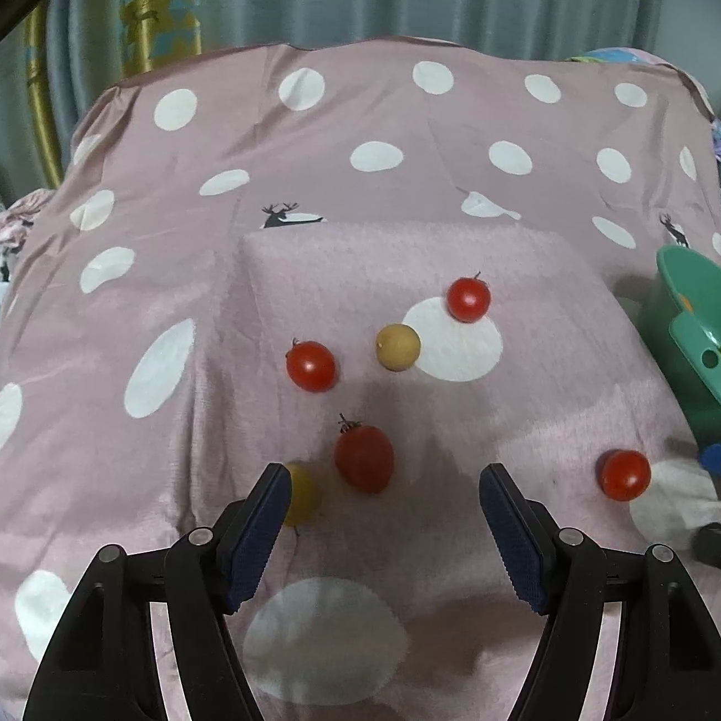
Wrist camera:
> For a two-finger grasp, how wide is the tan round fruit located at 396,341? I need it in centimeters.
approx. 2.6 centimeters
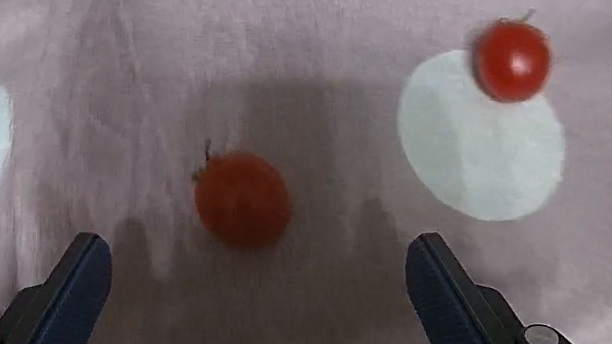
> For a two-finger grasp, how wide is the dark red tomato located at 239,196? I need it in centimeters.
approx. 2.6 centimeters
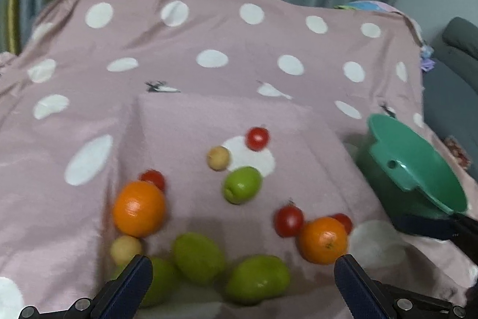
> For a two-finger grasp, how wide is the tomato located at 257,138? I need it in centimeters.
approx. 3.1 centimeters
